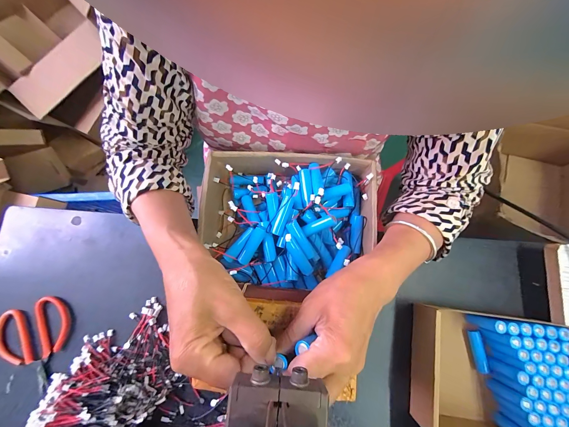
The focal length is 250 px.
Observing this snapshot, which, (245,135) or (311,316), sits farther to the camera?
(245,135)

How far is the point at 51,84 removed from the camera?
2.661 feet

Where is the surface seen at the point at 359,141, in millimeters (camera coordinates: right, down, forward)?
(90, -86, 298)

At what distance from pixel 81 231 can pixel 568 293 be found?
634 mm

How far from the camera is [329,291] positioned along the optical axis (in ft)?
0.696

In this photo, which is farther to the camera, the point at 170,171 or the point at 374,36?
the point at 170,171

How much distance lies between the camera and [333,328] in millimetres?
188

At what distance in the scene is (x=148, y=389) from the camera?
0.305 metres

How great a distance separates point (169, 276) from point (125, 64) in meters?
0.193

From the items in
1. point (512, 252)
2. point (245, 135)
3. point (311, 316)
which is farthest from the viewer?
point (512, 252)

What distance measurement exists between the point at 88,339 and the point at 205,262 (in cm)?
25.6

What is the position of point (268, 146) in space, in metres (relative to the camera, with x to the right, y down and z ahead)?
(-0.022, -0.089, 0.332)

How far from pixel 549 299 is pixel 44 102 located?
1289 mm

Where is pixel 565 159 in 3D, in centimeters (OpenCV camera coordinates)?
(67.7, -13.0, 60.2)

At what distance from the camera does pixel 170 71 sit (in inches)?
9.31

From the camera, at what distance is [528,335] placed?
28.1 centimetres

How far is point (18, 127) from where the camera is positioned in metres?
0.823

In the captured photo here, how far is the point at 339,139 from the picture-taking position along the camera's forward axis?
0.289 meters

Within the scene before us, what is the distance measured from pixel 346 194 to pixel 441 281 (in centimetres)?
22.0

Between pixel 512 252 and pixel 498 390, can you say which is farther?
pixel 512 252

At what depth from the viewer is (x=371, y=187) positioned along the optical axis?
0.995ft

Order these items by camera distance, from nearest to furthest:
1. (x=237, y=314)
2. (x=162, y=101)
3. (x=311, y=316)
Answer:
(x=237, y=314) < (x=311, y=316) < (x=162, y=101)

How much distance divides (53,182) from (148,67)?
871 millimetres
